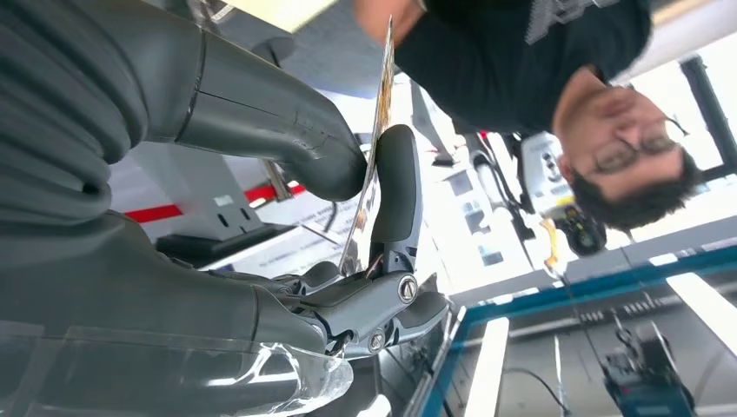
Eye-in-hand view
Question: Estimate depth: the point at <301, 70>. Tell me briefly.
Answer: Maybe 268 centimetres.

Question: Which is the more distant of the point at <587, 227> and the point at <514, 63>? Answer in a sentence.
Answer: The point at <587, 227> lies farther out.

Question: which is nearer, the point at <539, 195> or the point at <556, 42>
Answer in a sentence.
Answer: Pretty sure it's the point at <556, 42>.

